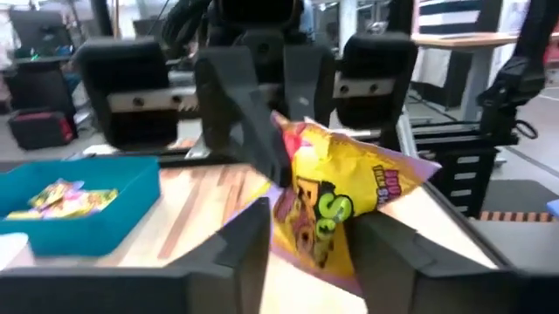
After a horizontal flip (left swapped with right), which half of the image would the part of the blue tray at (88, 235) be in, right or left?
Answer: right
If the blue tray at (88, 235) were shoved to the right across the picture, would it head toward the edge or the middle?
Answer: the middle
